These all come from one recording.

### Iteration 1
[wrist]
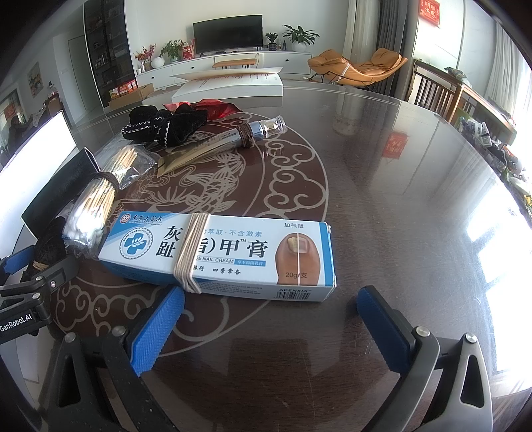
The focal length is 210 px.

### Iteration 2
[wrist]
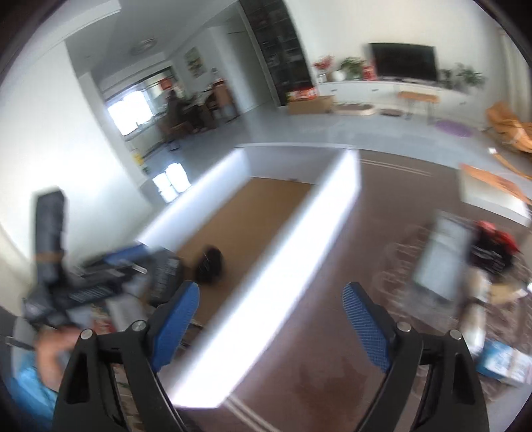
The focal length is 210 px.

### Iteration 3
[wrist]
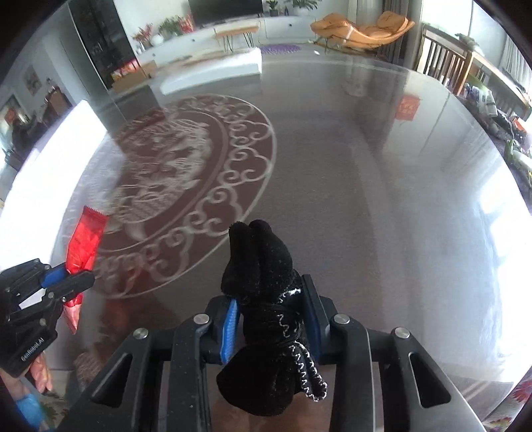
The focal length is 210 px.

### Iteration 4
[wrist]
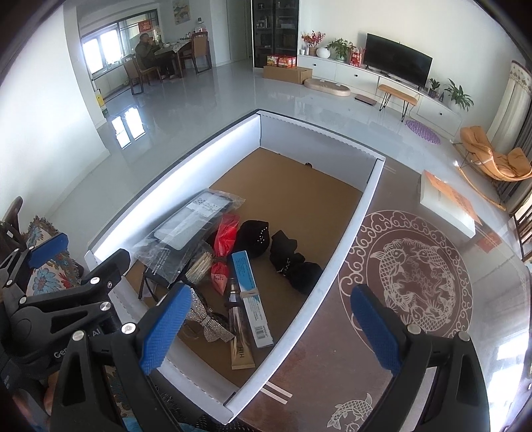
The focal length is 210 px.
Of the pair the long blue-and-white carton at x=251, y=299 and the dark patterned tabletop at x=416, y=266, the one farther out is the dark patterned tabletop.
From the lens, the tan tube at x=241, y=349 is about 23 cm away.
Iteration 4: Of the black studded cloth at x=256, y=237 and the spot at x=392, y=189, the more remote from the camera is the spot at x=392, y=189.
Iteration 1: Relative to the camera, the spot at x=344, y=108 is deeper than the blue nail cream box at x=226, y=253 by 17 cm.
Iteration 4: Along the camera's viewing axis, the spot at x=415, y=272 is 31 cm out.
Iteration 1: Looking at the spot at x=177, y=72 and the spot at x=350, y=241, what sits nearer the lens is the spot at x=350, y=241.
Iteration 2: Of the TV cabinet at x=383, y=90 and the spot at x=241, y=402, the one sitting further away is the TV cabinet at x=383, y=90.
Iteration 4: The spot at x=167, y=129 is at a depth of 156 cm.
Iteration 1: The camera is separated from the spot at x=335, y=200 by 15 cm.
